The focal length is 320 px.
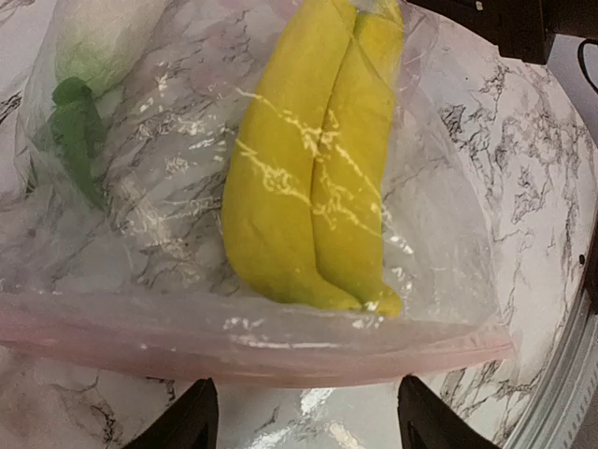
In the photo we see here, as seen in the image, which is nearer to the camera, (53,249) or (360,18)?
(53,249)

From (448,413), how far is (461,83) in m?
0.26

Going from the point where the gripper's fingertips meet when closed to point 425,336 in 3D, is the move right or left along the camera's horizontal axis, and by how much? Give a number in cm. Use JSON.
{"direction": "right", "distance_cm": 6.7}

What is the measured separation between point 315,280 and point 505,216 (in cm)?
17.3

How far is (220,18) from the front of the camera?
0.17m

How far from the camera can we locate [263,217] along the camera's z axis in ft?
0.40

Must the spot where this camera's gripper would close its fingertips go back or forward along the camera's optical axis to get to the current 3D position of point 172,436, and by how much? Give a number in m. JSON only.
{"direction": "back", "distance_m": 0.033}

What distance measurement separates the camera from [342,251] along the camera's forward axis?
13.1 cm

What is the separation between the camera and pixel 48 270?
0.11 meters

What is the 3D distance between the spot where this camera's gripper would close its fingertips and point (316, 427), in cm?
5.9

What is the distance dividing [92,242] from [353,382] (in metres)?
0.14

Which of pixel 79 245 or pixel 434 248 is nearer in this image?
pixel 79 245

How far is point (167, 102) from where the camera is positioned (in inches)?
5.82

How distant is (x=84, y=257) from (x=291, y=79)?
0.12 m

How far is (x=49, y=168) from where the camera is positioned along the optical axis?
0.12 m

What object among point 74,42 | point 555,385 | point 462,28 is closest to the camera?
point 74,42

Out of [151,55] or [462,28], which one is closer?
[151,55]

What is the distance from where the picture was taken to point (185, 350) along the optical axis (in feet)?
0.41

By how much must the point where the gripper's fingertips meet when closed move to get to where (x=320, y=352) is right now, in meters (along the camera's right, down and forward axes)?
(0.006, 0.004, 0.050)

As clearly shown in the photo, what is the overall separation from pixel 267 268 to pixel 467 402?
0.515 ft

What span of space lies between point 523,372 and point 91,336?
27.8 centimetres

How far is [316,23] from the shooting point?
129 millimetres

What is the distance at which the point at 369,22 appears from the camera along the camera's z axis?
13.9cm

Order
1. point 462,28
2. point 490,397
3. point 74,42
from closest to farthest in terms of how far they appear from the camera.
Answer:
point 74,42 → point 490,397 → point 462,28

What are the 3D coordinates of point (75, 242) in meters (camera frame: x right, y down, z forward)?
(-0.106, 0.005, 0.120)

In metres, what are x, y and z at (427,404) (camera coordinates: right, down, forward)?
(0.033, 0.046, 0.071)

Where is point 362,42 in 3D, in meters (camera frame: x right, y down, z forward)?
(0.029, -0.096, 0.140)
